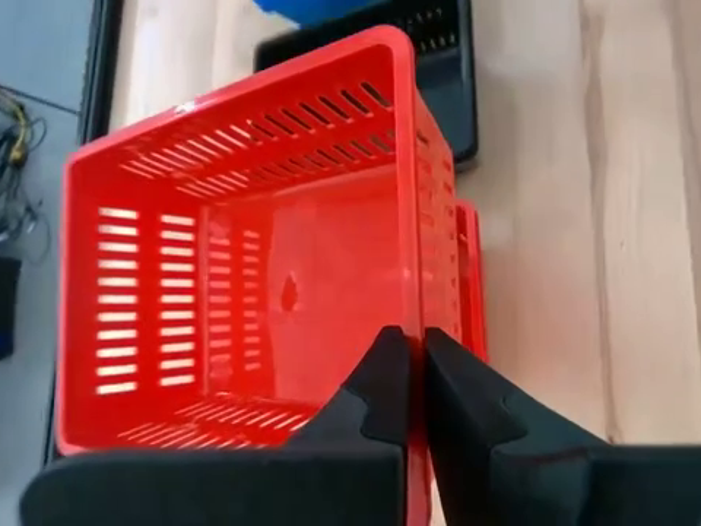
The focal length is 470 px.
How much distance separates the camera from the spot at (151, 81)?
516 mm
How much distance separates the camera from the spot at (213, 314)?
230 mm
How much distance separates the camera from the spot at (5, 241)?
2327 mm
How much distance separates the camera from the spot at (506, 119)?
316 mm
